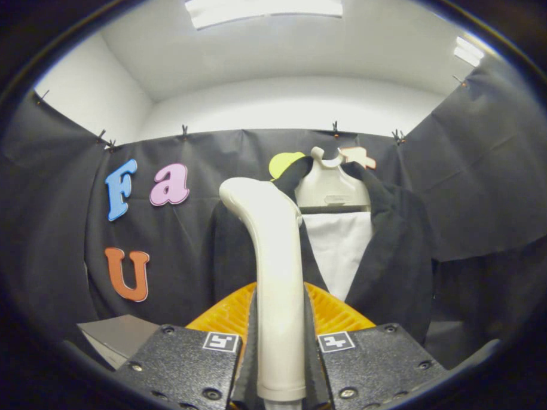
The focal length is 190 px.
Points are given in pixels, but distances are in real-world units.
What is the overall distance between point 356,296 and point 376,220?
140 mm

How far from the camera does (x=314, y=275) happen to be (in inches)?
9.63

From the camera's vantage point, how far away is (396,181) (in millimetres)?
816

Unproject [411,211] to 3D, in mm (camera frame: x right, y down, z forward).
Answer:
(258, 15, 293)

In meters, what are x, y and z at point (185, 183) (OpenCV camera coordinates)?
(-0.383, -0.108, 0.772)

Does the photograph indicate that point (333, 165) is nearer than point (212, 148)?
Yes

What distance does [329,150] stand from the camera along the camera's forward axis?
34.19 inches

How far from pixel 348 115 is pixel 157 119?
4.671 feet

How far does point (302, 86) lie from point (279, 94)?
0.25 m

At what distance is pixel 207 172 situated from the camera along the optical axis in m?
0.80

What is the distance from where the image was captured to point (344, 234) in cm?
28.9

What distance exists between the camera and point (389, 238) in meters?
0.26

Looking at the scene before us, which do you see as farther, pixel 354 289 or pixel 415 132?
pixel 415 132

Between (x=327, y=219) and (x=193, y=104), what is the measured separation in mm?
1529

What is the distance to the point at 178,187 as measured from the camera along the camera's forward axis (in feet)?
2.50

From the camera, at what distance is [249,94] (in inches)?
50.51

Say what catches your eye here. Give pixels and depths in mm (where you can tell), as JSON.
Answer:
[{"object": "pale plastic hanger", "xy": [330, 188]}, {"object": "hanging jacket", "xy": [391, 257], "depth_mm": 251}, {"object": "grey flat board", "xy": [119, 334]}, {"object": "cream plastic garment steamer handle", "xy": [272, 275]}]

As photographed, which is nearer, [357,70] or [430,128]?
[430,128]
